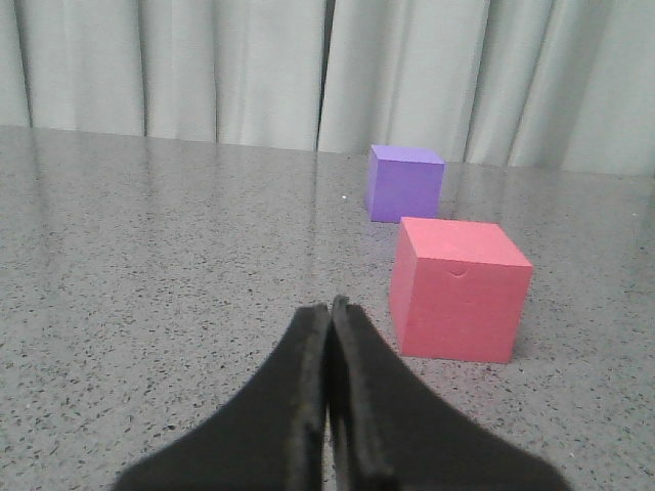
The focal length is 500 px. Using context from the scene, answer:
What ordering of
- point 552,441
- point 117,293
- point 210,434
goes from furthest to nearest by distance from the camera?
1. point 117,293
2. point 552,441
3. point 210,434

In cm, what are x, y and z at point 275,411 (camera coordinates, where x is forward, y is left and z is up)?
(7.2, 0.8, -2.7)

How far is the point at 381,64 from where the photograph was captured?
0.70 meters

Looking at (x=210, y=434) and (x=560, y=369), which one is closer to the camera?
(x=210, y=434)

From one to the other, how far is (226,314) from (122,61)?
0.50 meters

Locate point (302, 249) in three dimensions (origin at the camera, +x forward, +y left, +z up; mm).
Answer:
(397, 21, -21)

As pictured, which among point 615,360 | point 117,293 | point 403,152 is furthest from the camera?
point 403,152

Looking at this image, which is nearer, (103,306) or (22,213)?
(103,306)

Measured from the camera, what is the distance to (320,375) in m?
0.09

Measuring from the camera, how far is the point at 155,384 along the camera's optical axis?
9.38 inches

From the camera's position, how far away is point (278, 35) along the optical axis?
2.195 ft

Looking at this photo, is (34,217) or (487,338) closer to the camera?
(487,338)

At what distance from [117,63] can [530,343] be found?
2.013 feet

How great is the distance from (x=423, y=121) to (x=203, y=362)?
0.53 metres

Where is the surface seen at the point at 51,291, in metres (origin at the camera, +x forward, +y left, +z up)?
(0.309, 0.169, -0.042)

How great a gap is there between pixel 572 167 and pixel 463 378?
1.929 ft

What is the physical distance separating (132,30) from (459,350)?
0.60 metres

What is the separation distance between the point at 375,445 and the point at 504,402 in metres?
0.21

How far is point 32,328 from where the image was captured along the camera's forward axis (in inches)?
10.70

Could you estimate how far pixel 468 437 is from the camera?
67 millimetres

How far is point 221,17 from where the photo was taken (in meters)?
0.67

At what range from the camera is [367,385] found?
3.19 inches

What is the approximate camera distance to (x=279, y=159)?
66.3cm
